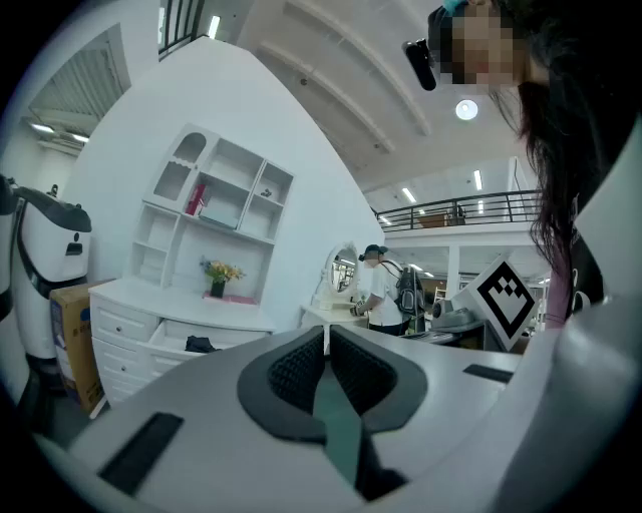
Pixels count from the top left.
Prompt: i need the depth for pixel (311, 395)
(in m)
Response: 0.08

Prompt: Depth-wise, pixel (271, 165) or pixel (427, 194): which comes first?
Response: pixel (271, 165)

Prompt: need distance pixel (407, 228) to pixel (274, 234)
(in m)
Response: 4.42

